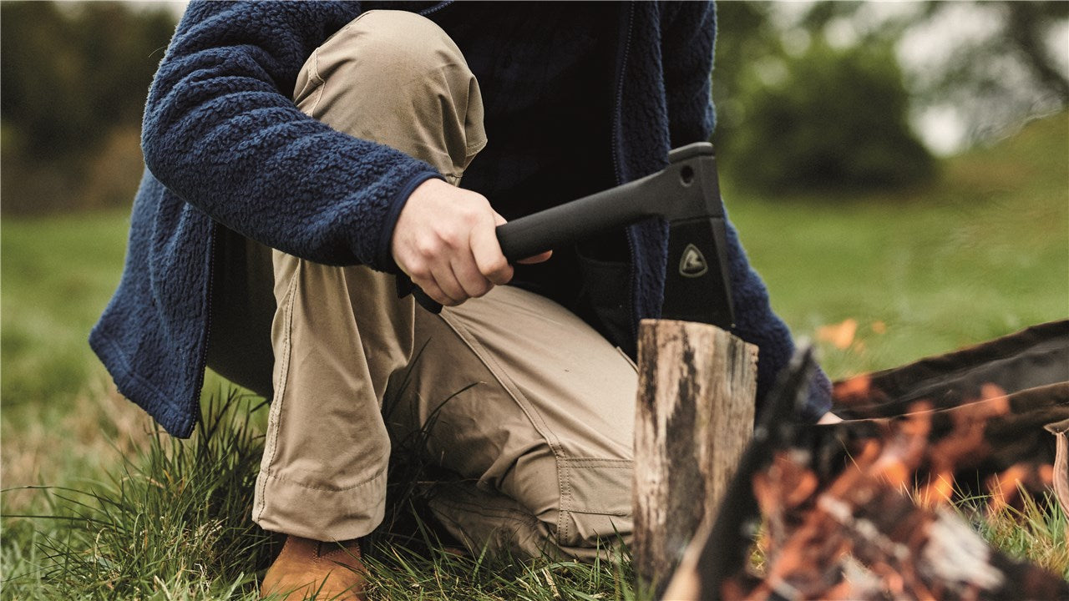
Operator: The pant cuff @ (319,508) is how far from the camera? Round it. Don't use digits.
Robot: One hundred nineteen centimetres
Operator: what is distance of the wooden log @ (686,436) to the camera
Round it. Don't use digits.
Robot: Ninety-nine centimetres
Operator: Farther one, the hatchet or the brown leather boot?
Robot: The brown leather boot
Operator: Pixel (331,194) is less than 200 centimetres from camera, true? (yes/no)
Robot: Yes
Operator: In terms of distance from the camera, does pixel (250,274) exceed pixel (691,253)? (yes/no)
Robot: Yes
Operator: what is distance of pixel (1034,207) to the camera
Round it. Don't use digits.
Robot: One hundred sixty-six centimetres
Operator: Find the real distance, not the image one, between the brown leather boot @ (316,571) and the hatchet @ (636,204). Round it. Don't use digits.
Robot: Forty-eight centimetres
